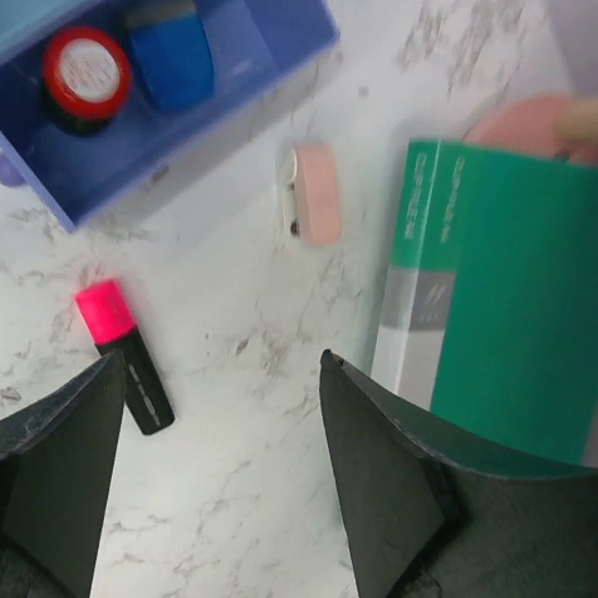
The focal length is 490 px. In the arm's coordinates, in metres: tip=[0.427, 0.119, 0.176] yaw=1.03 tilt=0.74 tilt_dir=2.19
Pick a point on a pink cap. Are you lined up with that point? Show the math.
Pink cap: pixel (106, 312)
Where the gripper would land if lowered vertically: (130, 280)
Gap right in the picture: about -0.018 m
Gap up in the picture: about -0.015 m
Picture right, in the arm's axes = (cos(yaw), sin(yaw)) = (cos(1.03), sin(1.03)) = (0.515, 0.857)
Picture up, in the arm's axes = (-sin(yaw), cos(yaw)) = (-0.857, 0.515)
Move = gap right * picture right + gap up * picture up = -0.018 * (0.515, 0.857) + (-0.015) * (-0.857, 0.515) = (0.004, -0.023) m
Target = tip + move = (0.427, 0.119) + (0.004, -0.023) = (0.431, 0.096) m
Length of the move = sqrt(0.004^2 + (-0.023)^2) = 0.023 m
Lined up (within 0.02 m)? 0.023 >= 0.02, so no
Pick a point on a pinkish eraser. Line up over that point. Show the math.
Pinkish eraser: pixel (318, 201)
Where the gripper would land if lowered vertically: (130, 280)
Gap right in the picture: about 0.109 m
Gap up in the picture: about 0.047 m
Picture right, in the arm's axes = (cos(yaw), sin(yaw)) = (cos(1.03), sin(1.03)) = (0.515, 0.857)
Picture up, in the arm's axes = (-sin(yaw), cos(yaw)) = (-0.857, 0.515)
Move = gap right * picture right + gap up * picture up = 0.109 * (0.515, 0.857) + 0.047 * (-0.857, 0.515) = (0.016, 0.118) m
Target = tip + move = (0.427, 0.119) + (0.016, 0.118) = (0.443, 0.237) m
Length of the move = sqrt(0.016^2 + 0.118^2) = 0.119 m
Lined up before moving (within 0.02 m)? 0.119 >= 0.02, so no
